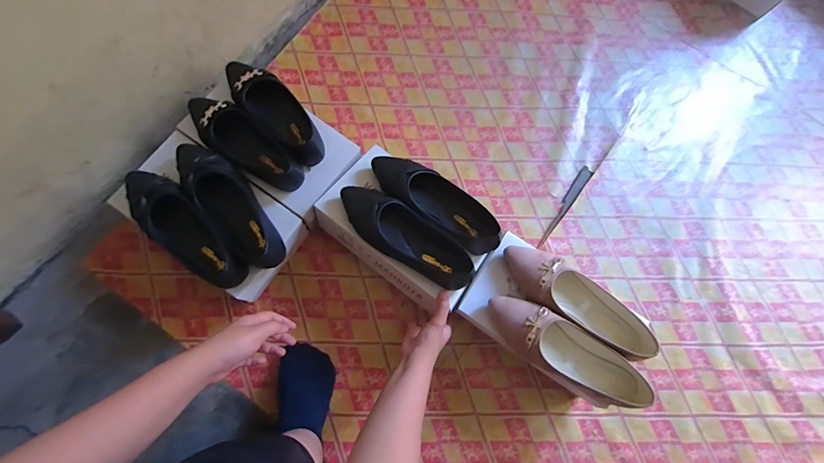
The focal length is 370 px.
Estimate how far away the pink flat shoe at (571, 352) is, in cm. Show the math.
Edge pixels: (489, 301), (647, 407)
True size across the view ≈ 30.0 cm
Apparent size = √((647 - 489)² + (407 - 301)²) = 190 px
Distance = focal length · true size / apparent size = 370 · 30.0 / 190 = 58.4 cm
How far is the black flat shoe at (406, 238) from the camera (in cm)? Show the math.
Edge pixels: (341, 191), (470, 281)
True size across the view ≈ 25.6 cm
Apparent size = √((470 - 341)² + (281 - 191)²) = 157 px
Distance = focal length · true size / apparent size = 370 · 25.6 / 157 = 60.3 cm
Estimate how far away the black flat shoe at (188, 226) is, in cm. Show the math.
Edge pixels: (130, 172), (234, 286)
True size across the view ≈ 24.5 cm
Apparent size = √((234 - 130)² + (286 - 172)²) = 154 px
Distance = focal length · true size / apparent size = 370 · 24.5 / 154 = 58.9 cm
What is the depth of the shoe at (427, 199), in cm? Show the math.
Edge pixels: (374, 157), (498, 244)
True size across the view ≈ 25.8 cm
Apparent size = √((498 - 374)² + (244 - 157)²) = 151 px
Distance = focal length · true size / apparent size = 370 · 25.8 / 151 = 63.2 cm
